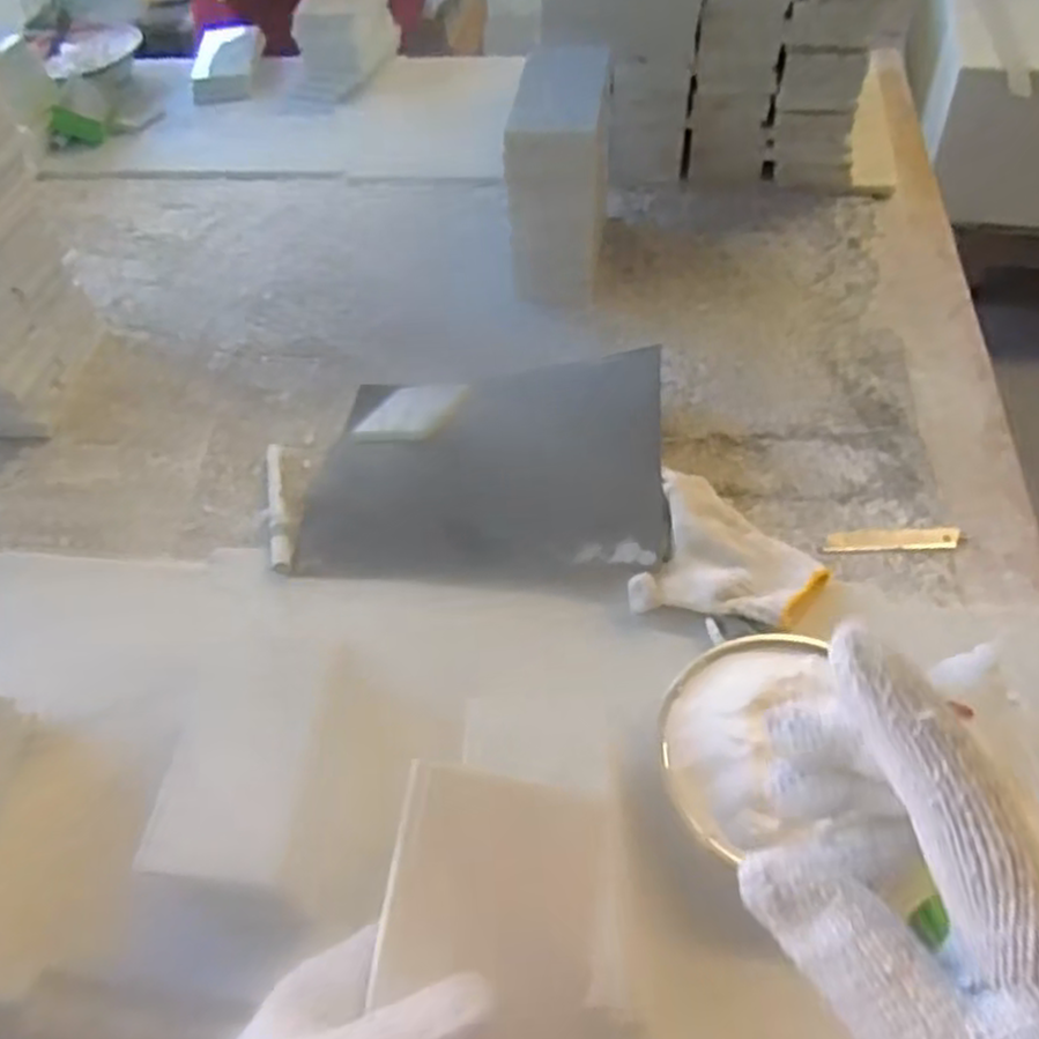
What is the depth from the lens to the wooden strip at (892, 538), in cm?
62.7
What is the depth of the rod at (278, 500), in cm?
67.7
